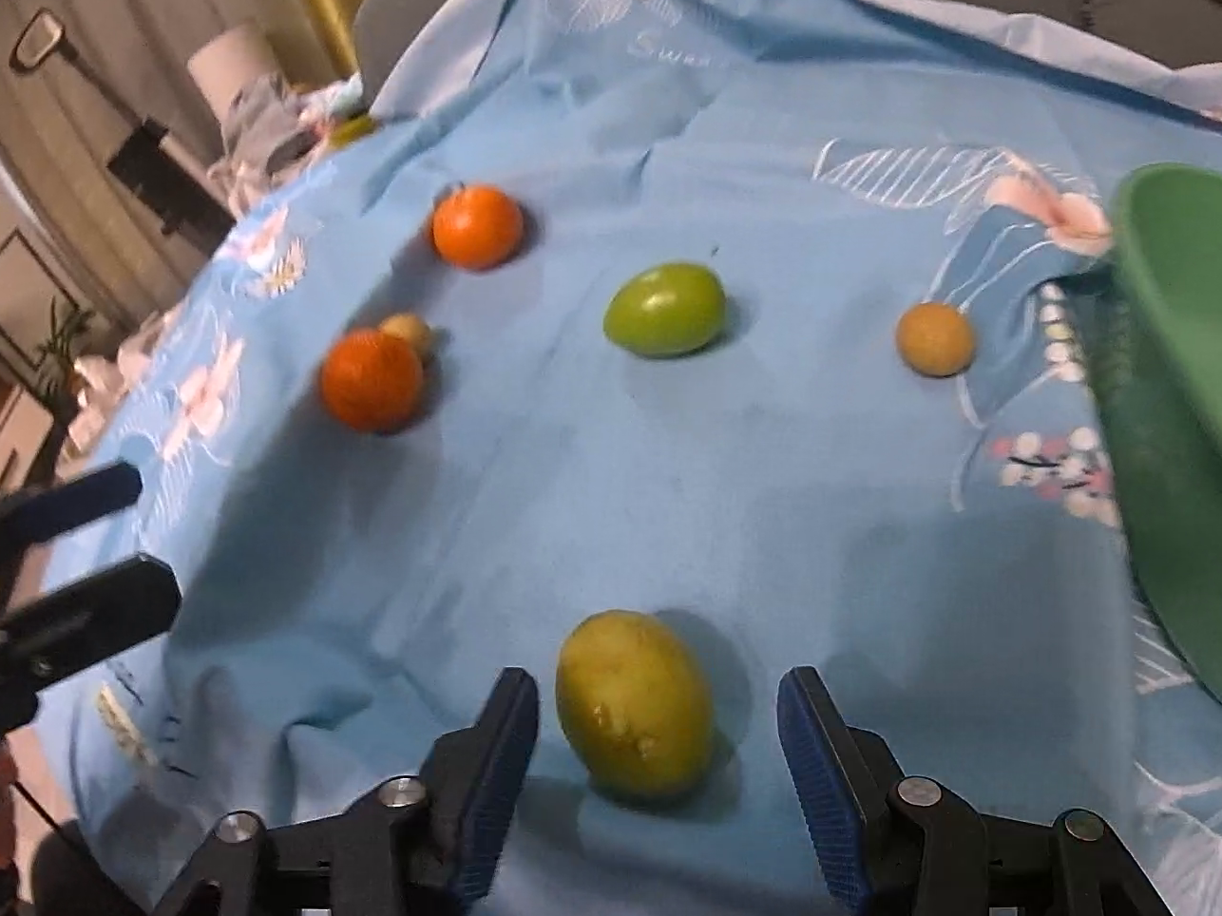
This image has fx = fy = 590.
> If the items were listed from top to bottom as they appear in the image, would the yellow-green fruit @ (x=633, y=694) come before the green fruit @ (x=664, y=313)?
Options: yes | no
no
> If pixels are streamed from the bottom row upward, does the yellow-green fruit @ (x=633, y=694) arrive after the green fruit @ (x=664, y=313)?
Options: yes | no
no
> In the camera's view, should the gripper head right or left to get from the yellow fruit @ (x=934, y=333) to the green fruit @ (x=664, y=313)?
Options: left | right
left
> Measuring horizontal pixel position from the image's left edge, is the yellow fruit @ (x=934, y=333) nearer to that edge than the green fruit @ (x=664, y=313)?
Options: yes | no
no
